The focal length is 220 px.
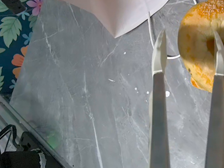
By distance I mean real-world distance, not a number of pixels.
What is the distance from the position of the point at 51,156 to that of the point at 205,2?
417 millimetres

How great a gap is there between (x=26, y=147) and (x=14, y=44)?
318mm

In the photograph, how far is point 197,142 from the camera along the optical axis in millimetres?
272

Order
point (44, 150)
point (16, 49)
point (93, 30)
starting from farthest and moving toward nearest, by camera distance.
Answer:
point (16, 49)
point (44, 150)
point (93, 30)

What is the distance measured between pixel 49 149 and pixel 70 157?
0.079 meters

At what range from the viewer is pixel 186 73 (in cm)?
30.6

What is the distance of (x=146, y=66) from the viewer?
0.366 meters

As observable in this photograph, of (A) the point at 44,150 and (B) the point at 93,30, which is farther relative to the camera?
(A) the point at 44,150

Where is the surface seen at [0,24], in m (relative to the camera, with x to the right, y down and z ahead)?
(-0.278, -0.146, 0.737)

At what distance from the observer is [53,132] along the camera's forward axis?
0.533 metres

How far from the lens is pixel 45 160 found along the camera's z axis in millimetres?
511

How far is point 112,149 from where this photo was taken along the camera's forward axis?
389 millimetres

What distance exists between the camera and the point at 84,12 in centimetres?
53.4

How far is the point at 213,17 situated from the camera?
8.03 inches

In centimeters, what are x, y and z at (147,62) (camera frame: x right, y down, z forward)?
(6.0, -3.4, 36.7)

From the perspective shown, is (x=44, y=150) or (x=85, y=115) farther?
(x=44, y=150)

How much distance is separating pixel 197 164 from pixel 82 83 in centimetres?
29.0

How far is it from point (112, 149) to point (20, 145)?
280mm

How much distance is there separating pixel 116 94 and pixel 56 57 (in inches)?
8.92

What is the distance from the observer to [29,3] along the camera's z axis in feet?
2.488

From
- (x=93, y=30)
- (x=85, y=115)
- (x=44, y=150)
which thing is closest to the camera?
(x=85, y=115)

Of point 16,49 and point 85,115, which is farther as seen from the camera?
point 16,49

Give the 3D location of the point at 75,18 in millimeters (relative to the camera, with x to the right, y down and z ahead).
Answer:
(-70, -134, 554)
